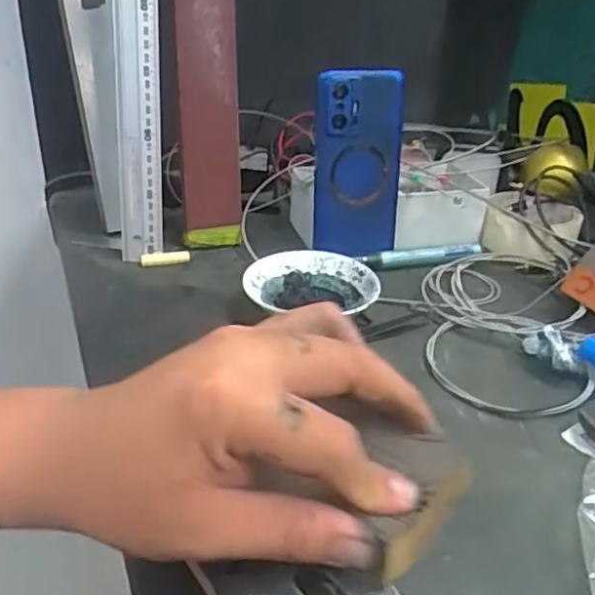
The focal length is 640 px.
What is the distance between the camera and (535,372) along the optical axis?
45.6cm

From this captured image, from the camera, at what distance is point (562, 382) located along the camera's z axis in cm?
44.1

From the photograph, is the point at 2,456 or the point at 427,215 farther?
the point at 427,215

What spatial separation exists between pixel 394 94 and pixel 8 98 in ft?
1.303

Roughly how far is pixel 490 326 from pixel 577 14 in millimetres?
467

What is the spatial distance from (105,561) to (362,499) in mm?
904

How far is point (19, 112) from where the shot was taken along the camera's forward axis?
0.668m

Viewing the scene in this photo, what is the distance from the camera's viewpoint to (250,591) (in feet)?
0.778

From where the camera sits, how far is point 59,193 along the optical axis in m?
0.699

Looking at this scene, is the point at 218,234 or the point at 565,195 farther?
the point at 565,195

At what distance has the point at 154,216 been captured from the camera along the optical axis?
0.559m

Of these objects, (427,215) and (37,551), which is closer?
(427,215)

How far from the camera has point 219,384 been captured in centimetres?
21.7

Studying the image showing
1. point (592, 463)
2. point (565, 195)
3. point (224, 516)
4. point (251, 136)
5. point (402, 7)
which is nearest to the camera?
point (224, 516)

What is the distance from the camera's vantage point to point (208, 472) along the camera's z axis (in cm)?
22.2

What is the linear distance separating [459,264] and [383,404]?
344 millimetres

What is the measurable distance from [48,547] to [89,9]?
2.595 ft

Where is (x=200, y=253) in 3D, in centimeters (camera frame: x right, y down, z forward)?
(-9.1, -4.1, 59.2)

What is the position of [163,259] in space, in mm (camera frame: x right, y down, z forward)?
(-120, -33, 567)

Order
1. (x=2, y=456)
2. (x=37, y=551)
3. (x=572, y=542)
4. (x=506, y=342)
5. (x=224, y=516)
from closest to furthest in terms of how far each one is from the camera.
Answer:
(x=224, y=516) < (x=2, y=456) < (x=572, y=542) < (x=506, y=342) < (x=37, y=551)

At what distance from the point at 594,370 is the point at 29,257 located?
2.147ft

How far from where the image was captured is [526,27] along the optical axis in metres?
0.819

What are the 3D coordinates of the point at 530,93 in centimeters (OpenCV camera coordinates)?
(29.2, -25.7, 81.6)
